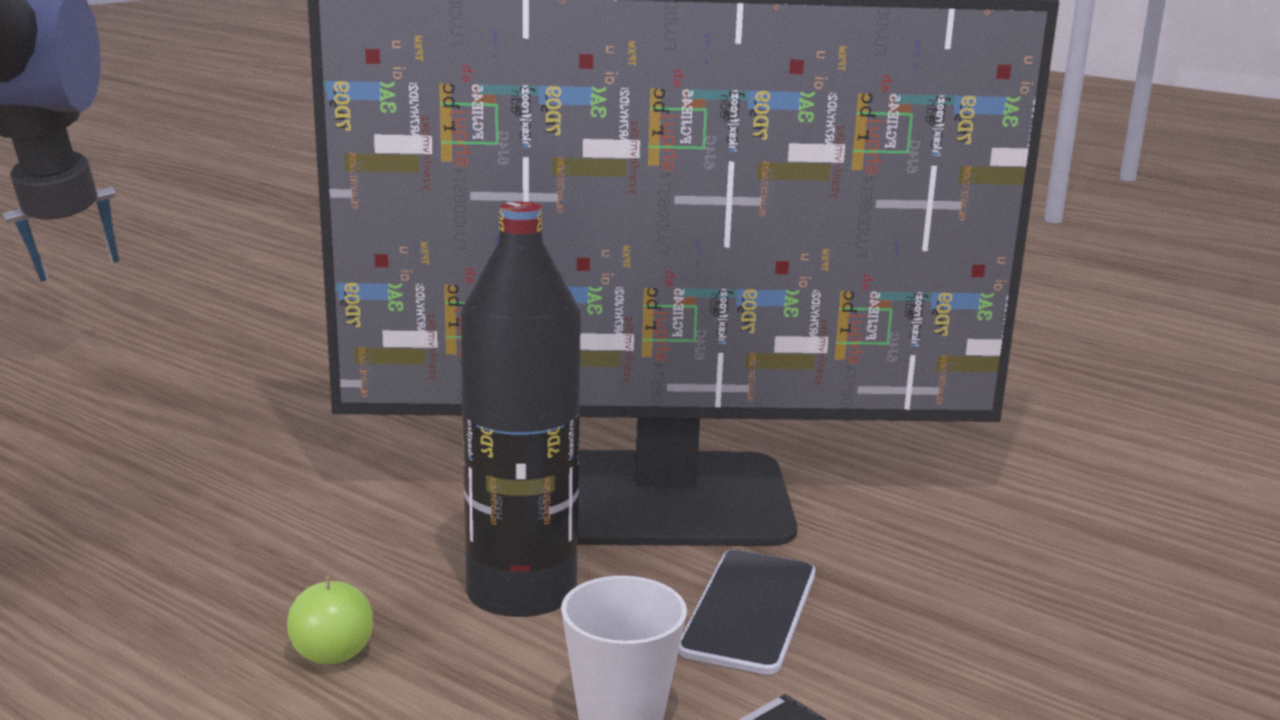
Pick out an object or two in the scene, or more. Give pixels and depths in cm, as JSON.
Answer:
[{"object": "bottle", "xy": [520, 424], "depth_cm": 96.2}, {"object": "phone", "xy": [748, 612], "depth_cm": 102.2}]

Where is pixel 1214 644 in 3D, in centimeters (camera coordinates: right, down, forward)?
(43.7, 21.6, 101.5)

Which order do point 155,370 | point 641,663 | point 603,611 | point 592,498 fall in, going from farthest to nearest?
point 155,370 > point 592,498 > point 603,611 > point 641,663

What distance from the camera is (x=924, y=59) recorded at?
1068 millimetres

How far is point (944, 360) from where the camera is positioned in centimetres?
116.5

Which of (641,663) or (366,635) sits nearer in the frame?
(641,663)

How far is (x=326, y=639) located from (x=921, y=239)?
1.890 feet

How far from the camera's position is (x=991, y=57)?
42.11 inches

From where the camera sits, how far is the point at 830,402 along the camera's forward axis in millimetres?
1175

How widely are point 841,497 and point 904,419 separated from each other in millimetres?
97

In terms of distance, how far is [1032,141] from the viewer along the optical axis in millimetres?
1097

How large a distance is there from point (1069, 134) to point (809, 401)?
1127mm

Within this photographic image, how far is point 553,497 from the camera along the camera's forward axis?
99.4 centimetres

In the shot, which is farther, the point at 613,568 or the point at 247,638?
the point at 613,568

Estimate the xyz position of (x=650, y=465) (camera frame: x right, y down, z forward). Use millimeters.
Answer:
(9, 95, 1202)

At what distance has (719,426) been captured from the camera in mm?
1363

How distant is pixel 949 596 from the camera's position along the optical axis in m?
1.068

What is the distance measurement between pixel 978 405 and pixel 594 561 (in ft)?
1.209
